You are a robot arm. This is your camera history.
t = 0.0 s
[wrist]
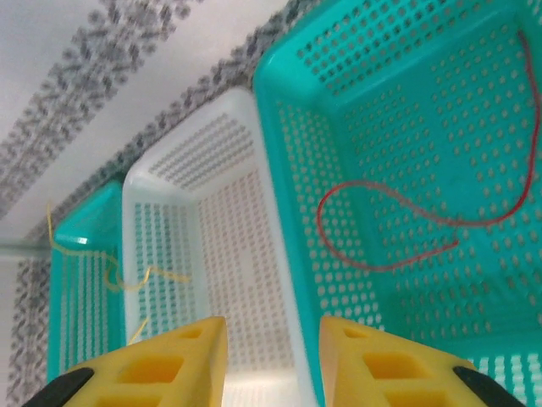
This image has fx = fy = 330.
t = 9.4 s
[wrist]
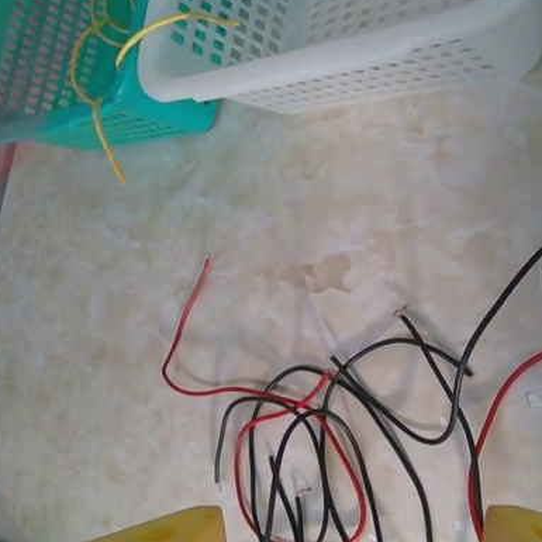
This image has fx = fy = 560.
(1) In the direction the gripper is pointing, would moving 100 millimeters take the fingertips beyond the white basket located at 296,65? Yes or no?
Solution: No.
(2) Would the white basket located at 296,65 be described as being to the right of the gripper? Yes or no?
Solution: No.
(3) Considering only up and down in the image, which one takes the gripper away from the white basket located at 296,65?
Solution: down
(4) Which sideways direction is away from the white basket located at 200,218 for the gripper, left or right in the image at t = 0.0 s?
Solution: right
